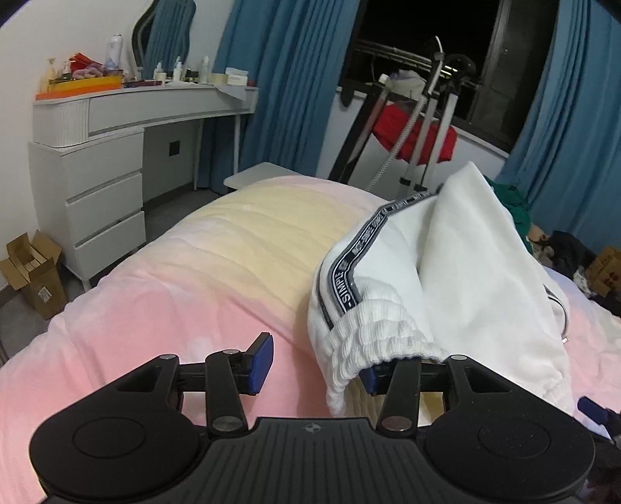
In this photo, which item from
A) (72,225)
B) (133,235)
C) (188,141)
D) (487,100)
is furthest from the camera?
(188,141)

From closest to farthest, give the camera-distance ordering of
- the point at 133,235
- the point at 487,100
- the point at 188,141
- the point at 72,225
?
the point at 72,225, the point at 133,235, the point at 487,100, the point at 188,141

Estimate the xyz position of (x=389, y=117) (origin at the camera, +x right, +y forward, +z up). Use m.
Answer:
(0.318, 1.090, 0.648)

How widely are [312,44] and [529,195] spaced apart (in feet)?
4.94

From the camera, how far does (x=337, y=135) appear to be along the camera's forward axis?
1604 millimetres

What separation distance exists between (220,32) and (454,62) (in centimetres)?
144.0

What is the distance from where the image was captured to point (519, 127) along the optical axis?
1280 millimetres

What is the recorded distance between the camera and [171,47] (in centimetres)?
105.1

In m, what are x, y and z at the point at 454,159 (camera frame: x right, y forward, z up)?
(0.791, 1.434, 0.623)

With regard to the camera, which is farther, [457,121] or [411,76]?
[411,76]

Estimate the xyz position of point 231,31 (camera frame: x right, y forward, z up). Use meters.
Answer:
(-0.532, 1.315, 1.511)

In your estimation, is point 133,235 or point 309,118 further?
point 309,118

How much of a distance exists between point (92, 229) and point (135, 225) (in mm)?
221

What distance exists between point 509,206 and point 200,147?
185.3cm

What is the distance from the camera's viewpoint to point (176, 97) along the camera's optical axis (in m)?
0.92

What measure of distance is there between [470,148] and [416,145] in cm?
55.7

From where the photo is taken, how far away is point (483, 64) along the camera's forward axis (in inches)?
46.77

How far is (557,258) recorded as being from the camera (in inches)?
40.96

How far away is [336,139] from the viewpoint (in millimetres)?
1619

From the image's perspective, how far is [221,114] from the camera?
1265mm

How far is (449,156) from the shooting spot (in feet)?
3.77

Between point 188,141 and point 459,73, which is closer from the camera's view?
point 459,73

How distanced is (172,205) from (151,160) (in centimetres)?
34.4
